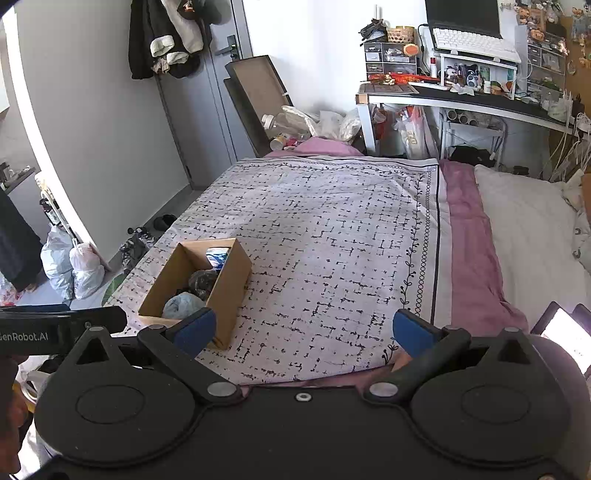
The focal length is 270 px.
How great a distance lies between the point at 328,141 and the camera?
1.038m

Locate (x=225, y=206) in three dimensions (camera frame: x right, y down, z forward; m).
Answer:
(-0.237, -0.113, 0.819)

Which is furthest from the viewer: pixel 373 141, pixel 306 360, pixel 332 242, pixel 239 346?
pixel 373 141

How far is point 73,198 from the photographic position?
1111 millimetres

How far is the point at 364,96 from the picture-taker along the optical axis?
807mm

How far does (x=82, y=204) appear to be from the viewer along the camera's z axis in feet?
3.849

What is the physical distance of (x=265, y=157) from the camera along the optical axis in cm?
107.8

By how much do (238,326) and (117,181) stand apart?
4.821 feet

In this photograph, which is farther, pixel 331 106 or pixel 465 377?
pixel 331 106

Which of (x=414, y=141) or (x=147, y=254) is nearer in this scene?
(x=147, y=254)

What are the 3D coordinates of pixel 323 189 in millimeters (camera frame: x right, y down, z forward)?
(59, -156, 792)

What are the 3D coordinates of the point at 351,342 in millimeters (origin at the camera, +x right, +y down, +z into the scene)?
(77, 158, 417)

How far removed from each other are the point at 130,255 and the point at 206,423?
1.654 m

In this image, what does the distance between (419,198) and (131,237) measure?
159.0cm

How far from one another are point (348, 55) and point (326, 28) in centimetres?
17.7

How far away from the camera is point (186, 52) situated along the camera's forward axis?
114.5cm

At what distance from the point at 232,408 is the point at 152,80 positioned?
205.2 cm

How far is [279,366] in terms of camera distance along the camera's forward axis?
401mm

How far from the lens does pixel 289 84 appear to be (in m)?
1.286

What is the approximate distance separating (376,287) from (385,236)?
0.464 feet

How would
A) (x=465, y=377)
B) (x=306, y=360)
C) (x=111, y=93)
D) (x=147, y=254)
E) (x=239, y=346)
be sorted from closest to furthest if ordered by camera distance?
(x=465, y=377)
(x=306, y=360)
(x=239, y=346)
(x=147, y=254)
(x=111, y=93)

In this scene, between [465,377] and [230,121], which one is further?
[230,121]

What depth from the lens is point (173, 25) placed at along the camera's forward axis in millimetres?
1004
